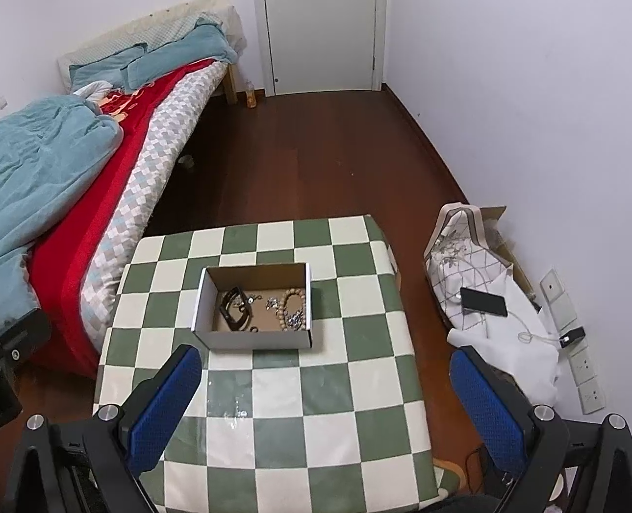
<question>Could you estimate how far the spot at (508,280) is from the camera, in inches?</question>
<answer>That's 32.1 in.</answer>
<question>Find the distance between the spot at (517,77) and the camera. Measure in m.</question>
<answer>Somewhere near 0.706 m.</answer>
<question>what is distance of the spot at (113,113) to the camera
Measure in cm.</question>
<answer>Its depth is about 122.6 cm.</answer>
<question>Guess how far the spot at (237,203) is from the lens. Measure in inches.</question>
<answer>The depth is 54.4 in.</answer>
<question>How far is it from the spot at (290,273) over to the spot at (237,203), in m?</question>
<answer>Roughly 0.972 m.</answer>
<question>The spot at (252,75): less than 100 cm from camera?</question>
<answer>No.</answer>
